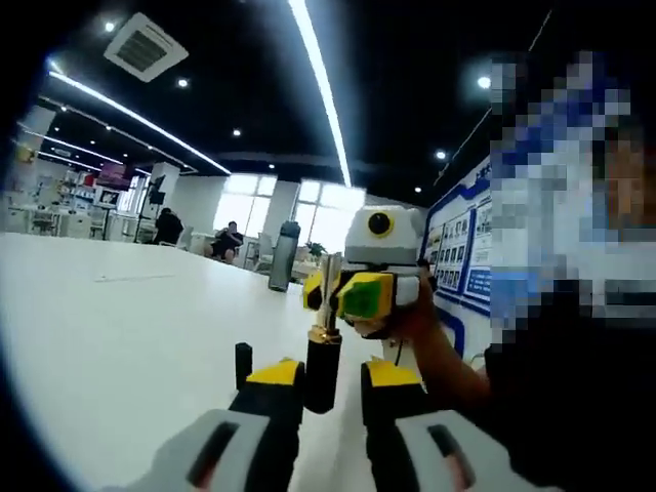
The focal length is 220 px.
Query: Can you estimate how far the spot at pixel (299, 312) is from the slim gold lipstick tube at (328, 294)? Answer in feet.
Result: 1.4
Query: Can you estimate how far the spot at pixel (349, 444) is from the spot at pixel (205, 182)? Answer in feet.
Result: 21.7
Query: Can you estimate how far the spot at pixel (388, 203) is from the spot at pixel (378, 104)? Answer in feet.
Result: 9.2
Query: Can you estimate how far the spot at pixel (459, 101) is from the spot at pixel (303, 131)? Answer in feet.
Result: 8.2
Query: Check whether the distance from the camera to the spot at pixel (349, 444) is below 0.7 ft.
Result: Yes
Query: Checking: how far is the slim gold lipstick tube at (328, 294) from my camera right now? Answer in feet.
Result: 0.3
